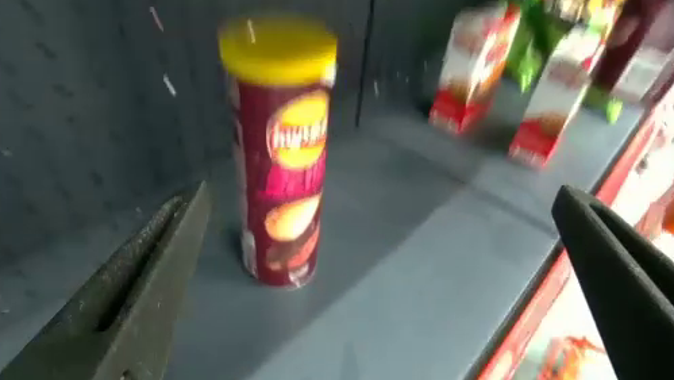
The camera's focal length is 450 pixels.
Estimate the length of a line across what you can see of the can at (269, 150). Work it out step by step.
Physical size ≈ 5.4 cm
Edges: (234, 150), (326, 150)
Size in the image = 326 − 234 = 92 px
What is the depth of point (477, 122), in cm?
58.0
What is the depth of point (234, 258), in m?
0.37
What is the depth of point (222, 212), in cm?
39.6
